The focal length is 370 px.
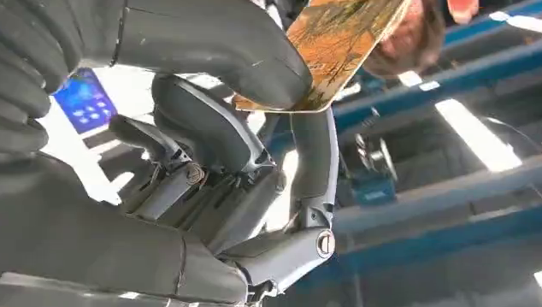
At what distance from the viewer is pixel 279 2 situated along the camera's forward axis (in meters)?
1.96

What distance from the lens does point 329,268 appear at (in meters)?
2.38

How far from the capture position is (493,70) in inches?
140.44

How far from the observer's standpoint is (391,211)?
2.36 m

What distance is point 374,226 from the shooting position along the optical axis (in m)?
2.42
